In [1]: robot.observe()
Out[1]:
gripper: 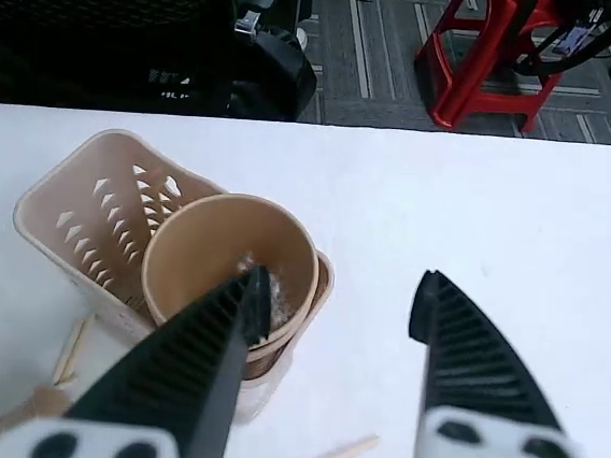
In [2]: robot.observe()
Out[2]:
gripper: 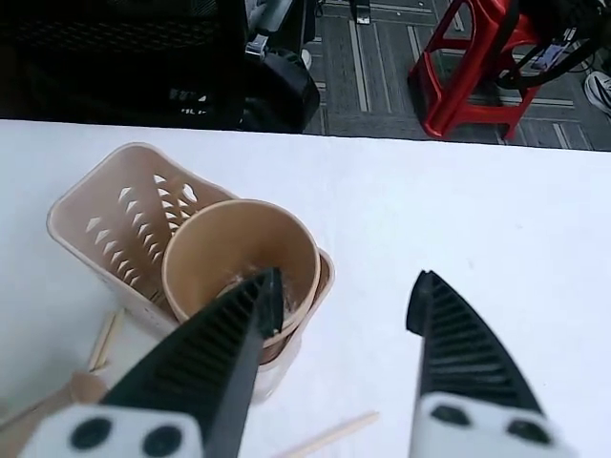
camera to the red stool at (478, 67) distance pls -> 105.1 cm.
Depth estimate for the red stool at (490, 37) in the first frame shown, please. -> 104.8 cm.
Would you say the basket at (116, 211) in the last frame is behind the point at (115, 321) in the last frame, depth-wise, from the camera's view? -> No.
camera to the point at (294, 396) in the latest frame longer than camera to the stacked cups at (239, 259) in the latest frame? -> Yes.
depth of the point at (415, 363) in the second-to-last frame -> 37.8 cm.
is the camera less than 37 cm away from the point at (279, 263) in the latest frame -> Yes.
